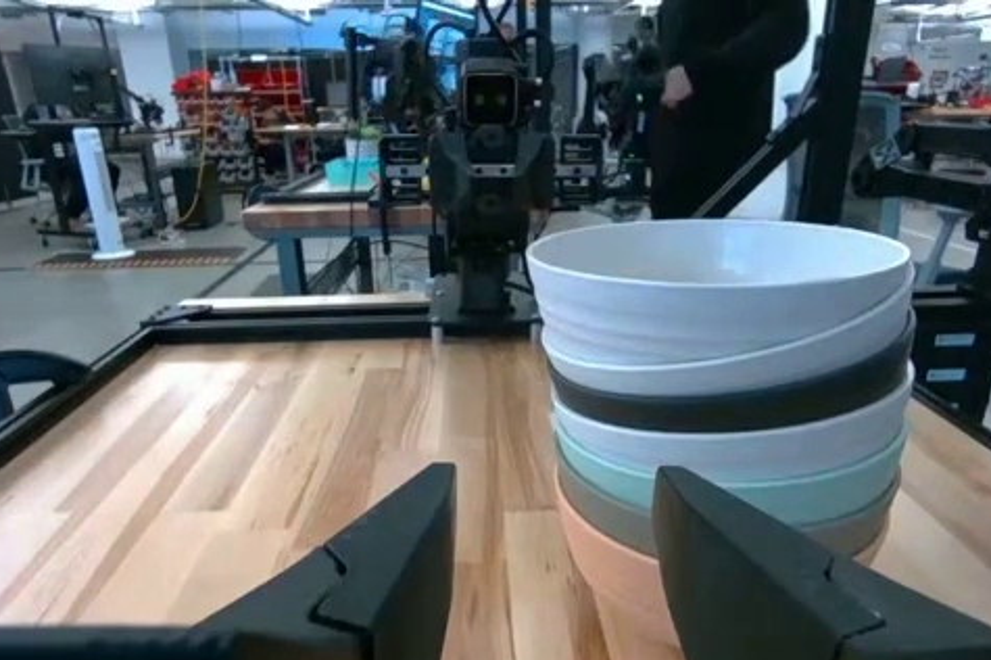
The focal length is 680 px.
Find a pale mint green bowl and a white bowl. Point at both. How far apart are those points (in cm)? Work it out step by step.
Pale mint green bowl: at (808, 500), depth ≈ 24.4 cm
White bowl: at (683, 291), depth ≈ 21.9 cm
Offset in the image plane ≈ 8.9 cm
Depth offset = 24.4 − 21.9 = 2.5 cm
Straight-line distance = √(offset in the image plane² + depth offset²) = √(8.9² + 2.5²) = 9.2 cm
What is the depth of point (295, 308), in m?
0.812
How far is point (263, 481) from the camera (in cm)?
47.7
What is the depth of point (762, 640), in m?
0.073
